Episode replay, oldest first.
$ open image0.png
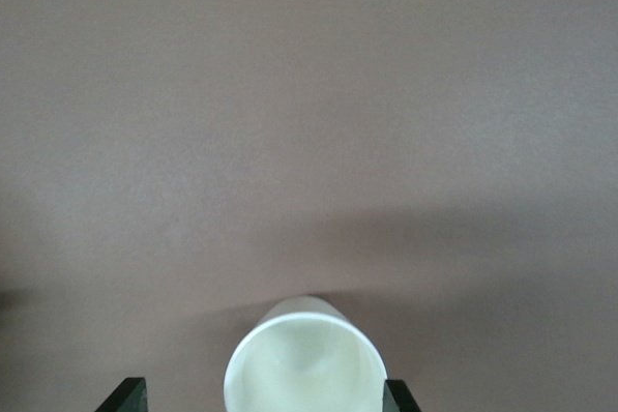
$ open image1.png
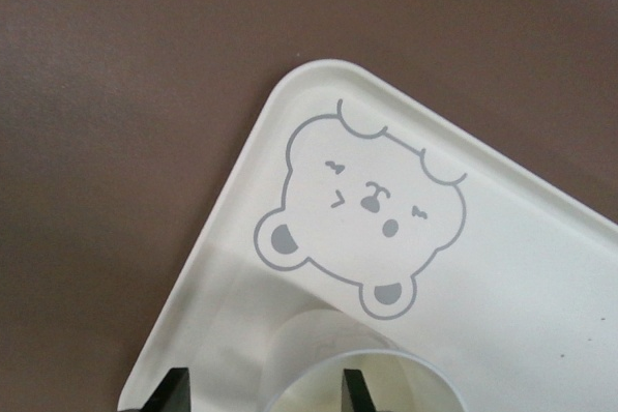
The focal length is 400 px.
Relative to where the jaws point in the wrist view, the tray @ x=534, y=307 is 2.4 cm up.
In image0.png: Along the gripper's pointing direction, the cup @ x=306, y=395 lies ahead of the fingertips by 7.9 cm.
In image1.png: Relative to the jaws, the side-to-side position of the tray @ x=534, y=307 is 14.8 cm to the right.
